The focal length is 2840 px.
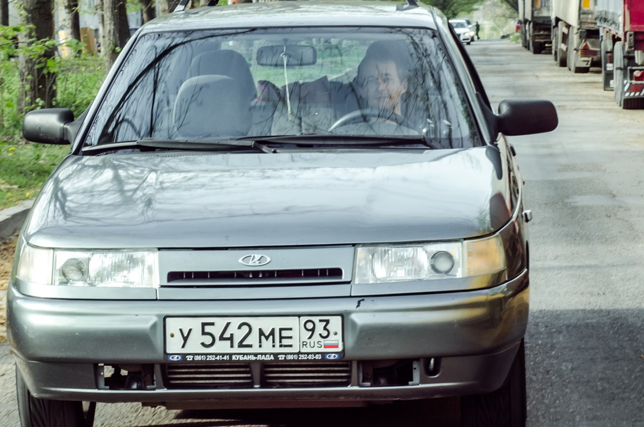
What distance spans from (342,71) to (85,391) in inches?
96.5

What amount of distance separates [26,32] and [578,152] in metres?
6.04

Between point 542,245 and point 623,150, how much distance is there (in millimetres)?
12831

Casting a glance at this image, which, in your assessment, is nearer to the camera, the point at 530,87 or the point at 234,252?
the point at 234,252

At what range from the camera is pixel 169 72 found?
10.9m

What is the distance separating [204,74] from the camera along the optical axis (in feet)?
35.4

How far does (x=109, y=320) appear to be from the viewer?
8.32 meters

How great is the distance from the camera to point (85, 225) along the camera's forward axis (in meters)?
8.62

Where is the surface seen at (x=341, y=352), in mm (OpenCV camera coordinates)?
(57, 403, 8229)

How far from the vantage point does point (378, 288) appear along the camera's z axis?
8286mm

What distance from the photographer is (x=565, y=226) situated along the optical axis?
63.6 feet

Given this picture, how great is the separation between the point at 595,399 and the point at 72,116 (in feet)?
8.25

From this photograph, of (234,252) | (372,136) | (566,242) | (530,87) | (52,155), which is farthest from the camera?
(530,87)

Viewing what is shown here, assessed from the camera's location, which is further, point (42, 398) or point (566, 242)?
point (566, 242)

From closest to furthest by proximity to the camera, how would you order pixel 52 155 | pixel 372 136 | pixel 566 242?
1. pixel 372 136
2. pixel 566 242
3. pixel 52 155

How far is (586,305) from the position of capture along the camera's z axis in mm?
13841

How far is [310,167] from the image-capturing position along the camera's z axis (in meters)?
9.32

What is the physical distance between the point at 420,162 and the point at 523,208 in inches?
24.9

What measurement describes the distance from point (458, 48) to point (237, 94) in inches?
49.0

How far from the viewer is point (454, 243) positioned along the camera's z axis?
8406 millimetres

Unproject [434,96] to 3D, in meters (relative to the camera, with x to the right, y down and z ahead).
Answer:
(0.42, -0.43, 10.49)

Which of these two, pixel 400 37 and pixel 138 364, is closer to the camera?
pixel 138 364

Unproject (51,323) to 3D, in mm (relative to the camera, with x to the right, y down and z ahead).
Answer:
(-804, 325, 8457)
